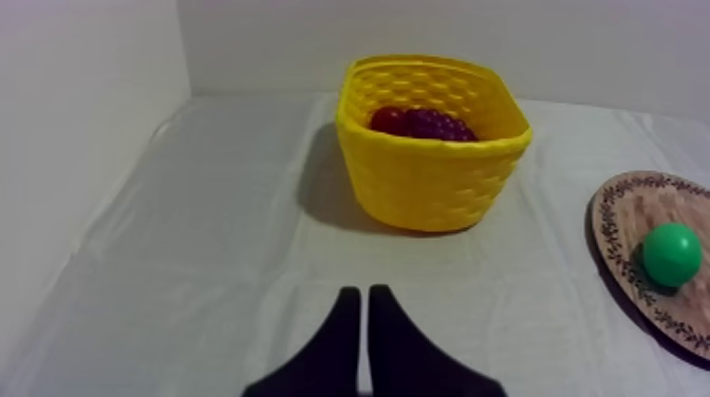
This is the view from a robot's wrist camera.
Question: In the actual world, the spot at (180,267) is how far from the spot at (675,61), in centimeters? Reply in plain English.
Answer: A straight line from the spot at (180,267) to the spot at (675,61) would be 91.4 cm long.

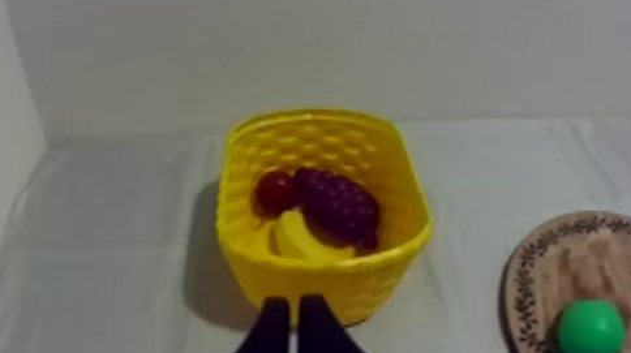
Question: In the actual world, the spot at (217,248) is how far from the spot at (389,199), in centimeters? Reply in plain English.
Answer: A straight line from the spot at (217,248) to the spot at (389,199) would be 20.1 cm long.

